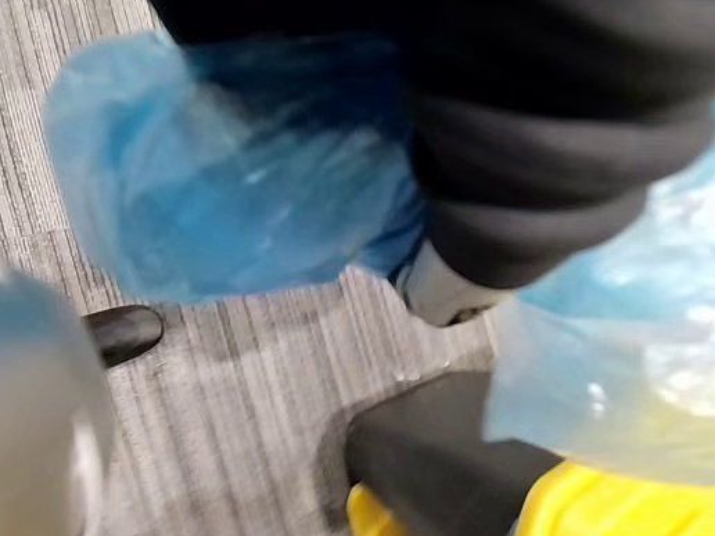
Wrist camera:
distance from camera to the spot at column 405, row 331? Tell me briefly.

Measured from the camera, the spot at column 405, row 331 is 27.5 in away.

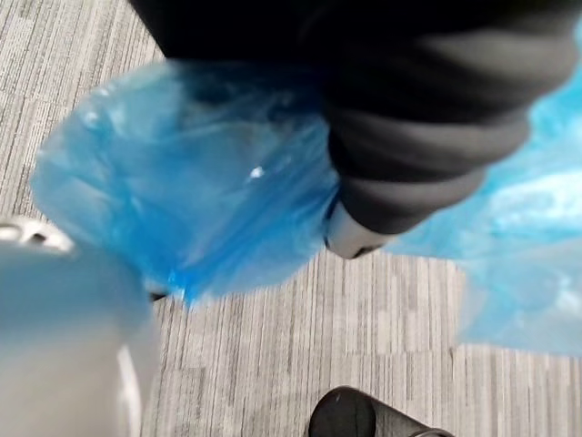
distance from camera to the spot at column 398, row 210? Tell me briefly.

Measured from the camera, the spot at column 398, row 210 is 2.8 in away.

